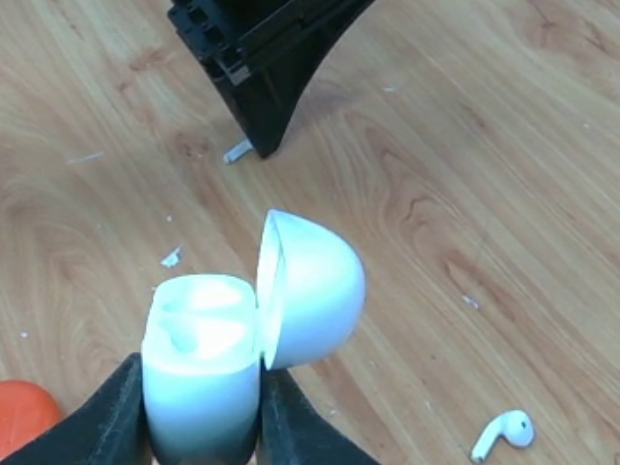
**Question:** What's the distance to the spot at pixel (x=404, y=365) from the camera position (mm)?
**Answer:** Somewhere near 341 mm.

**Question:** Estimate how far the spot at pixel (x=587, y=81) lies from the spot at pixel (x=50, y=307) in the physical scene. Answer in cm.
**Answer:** I'd say 37.5 cm.

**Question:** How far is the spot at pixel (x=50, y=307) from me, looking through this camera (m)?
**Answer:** The spot at pixel (x=50, y=307) sits about 0.343 m away.

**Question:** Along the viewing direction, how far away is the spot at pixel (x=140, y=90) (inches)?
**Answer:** Roughly 17.6 in.

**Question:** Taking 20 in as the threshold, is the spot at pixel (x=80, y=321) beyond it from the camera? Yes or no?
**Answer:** No.

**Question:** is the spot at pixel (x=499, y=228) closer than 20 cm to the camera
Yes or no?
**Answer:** No.

